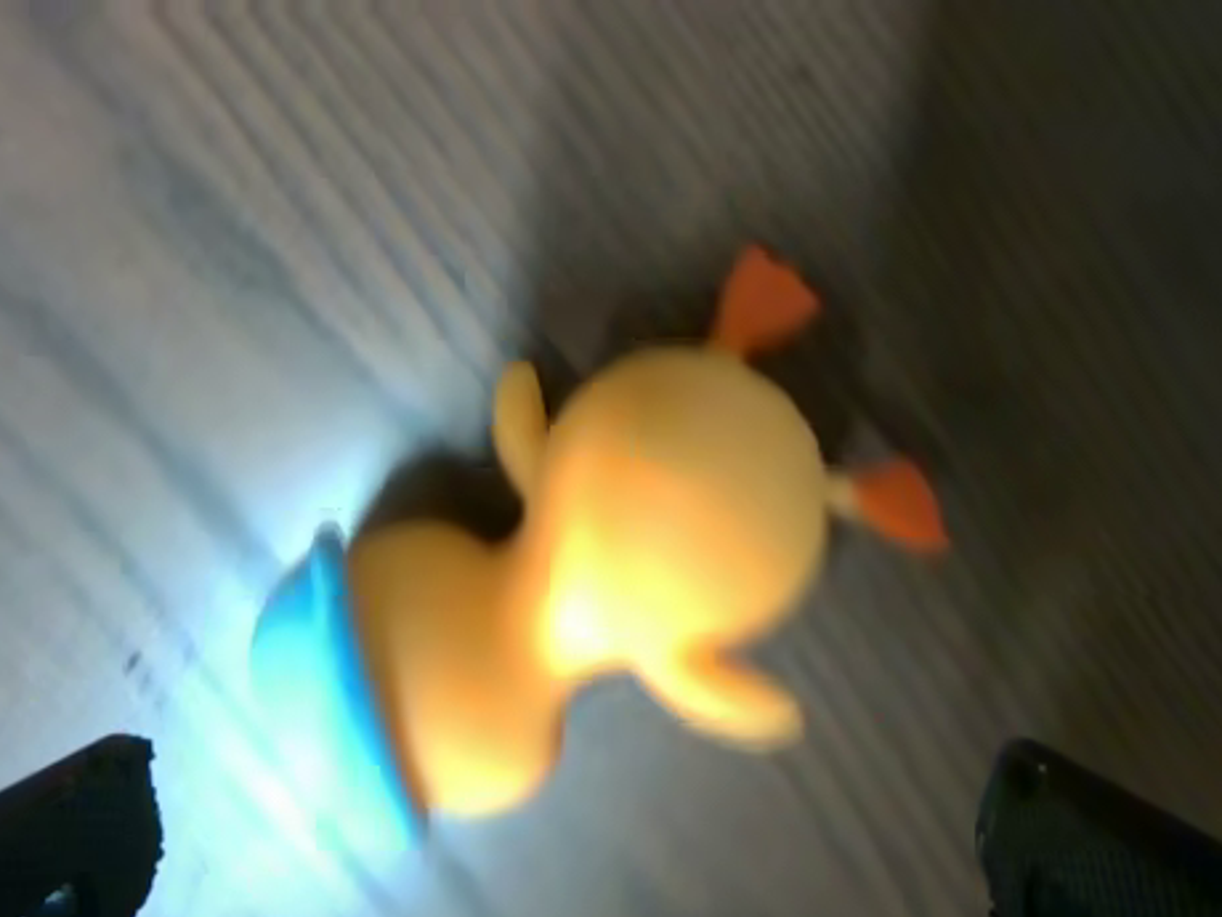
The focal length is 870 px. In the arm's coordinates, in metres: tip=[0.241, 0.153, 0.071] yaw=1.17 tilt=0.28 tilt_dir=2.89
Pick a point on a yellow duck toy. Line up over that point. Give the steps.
Yellow duck toy: pixel (660, 559)
Where the gripper would land: (563, 633)
Gap right in the image: about 0.015 m
Gap up in the image: about 0.013 m
Image right, in the arm's axes = (cos(yaw), sin(yaw)) = (cos(1.17), sin(1.17)) = (0.390, 0.921)
Image up, in the arm's axes = (-sin(yaw), cos(yaw)) = (-0.921, 0.390)
Move = gap right * image right + gap up * image up = 0.015 * (0.390, 0.921) + 0.013 * (-0.921, 0.390) = (-0.006, 0.019) m
Target = tip + move = (0.241, 0.153) + (-0.006, 0.019) = (0.235, 0.172) m
Distance to move = sqrt((-0.006)^2 + 0.019^2) = 0.01992 m
Lined up to begin with (within 0.02 m)? 0.01992 < 0.02, so yes
